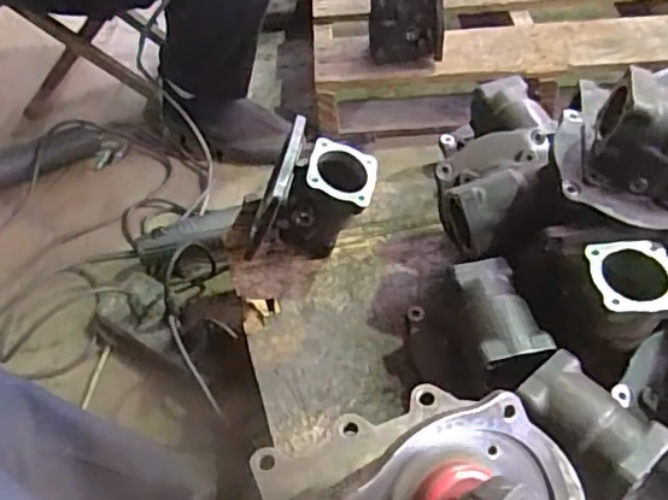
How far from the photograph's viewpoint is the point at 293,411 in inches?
29.03

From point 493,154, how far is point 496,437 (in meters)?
0.470

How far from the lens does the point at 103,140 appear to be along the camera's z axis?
123.9 cm

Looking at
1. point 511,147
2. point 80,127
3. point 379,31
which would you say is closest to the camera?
point 511,147

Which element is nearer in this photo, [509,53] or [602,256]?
[602,256]

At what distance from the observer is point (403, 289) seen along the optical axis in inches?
33.26

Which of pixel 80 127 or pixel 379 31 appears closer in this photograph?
pixel 379 31

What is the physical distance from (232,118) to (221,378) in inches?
19.23

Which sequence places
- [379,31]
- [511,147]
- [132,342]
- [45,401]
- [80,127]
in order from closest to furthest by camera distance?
1. [45,401]
2. [511,147]
3. [132,342]
4. [379,31]
5. [80,127]

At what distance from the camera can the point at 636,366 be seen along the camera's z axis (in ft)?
2.264

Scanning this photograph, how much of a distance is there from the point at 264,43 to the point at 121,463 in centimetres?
108.6

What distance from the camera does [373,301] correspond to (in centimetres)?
82.6

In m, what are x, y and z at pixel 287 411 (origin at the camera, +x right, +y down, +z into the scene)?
(-0.050, 0.174, 0.738)

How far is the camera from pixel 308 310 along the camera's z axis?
82.3 centimetres

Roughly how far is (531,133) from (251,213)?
36.5 centimetres

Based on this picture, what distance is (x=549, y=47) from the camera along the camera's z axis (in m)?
1.204

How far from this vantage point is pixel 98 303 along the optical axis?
96.6 cm

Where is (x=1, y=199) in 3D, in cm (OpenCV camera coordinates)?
(-56.3, -8.5, 117.1)

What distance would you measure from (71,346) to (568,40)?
95.7 cm

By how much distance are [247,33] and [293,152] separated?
28.4 centimetres

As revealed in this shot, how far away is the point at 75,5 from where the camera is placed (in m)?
1.119

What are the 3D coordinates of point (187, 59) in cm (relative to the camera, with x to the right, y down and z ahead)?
(-22.4, -29.0, 107.3)

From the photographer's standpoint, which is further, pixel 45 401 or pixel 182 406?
pixel 182 406
